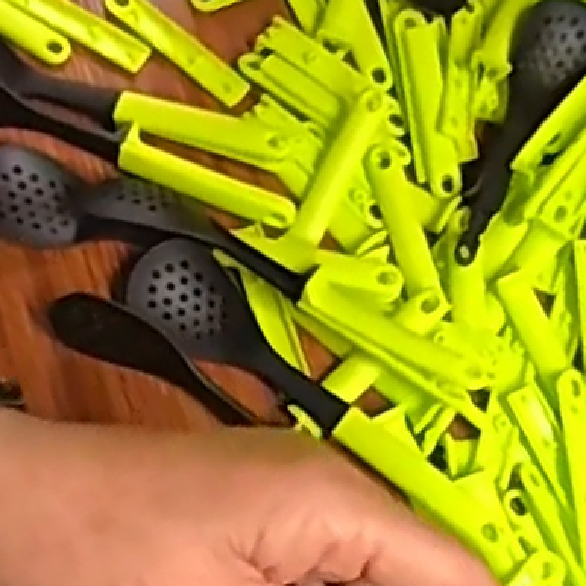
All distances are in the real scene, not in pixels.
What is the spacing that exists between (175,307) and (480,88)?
0.17 meters

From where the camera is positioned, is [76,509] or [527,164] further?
[527,164]

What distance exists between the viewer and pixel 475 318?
1.455ft

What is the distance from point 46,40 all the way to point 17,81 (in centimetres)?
2.4

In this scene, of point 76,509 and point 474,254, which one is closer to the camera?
point 76,509

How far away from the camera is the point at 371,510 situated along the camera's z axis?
0.27m

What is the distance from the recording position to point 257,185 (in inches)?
17.76

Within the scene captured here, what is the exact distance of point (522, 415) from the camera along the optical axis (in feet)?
1.42

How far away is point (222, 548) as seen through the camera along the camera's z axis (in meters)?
0.25

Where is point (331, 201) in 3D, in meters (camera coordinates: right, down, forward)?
(0.016, -0.038, 0.459)

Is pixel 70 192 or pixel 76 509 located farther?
pixel 70 192

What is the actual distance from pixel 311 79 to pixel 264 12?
0.04m

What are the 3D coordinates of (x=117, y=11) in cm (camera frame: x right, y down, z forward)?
(-7.8, -12.5, 48.1)

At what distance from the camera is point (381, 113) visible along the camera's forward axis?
1.506 ft

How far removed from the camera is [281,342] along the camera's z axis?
1.440ft

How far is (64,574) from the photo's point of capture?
249 millimetres

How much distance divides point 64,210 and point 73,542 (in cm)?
22.3

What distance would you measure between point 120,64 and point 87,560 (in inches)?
10.97

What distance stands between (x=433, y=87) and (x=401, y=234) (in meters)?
0.07

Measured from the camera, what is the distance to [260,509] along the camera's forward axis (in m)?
0.26

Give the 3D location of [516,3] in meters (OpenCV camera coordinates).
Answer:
(0.098, -0.127, 0.490)
